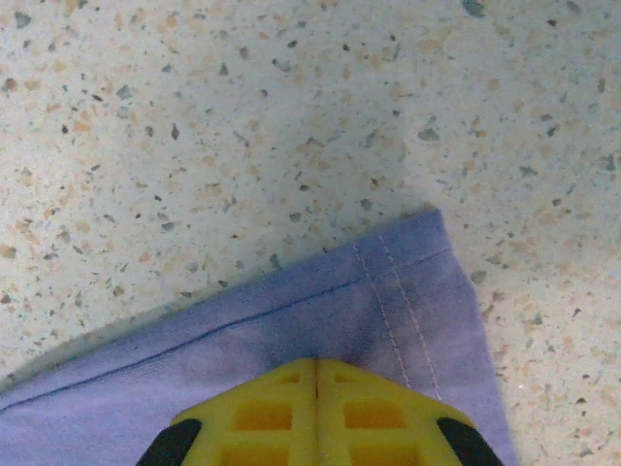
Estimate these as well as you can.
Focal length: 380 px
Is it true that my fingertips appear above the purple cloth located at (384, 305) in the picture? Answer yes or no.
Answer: No
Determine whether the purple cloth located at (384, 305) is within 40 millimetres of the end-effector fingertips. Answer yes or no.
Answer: Yes
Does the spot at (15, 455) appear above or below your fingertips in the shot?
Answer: Below
